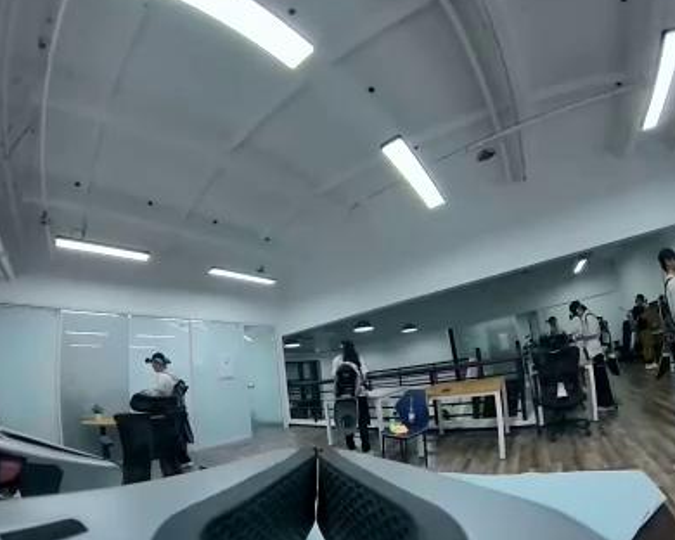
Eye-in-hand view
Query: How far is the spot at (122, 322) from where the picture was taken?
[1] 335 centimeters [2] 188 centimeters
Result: [1] 335 centimeters
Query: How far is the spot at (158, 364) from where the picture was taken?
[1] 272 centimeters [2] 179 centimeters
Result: [1] 272 centimeters
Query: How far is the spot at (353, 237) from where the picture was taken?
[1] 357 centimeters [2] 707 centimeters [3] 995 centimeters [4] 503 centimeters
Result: [4] 503 centimeters
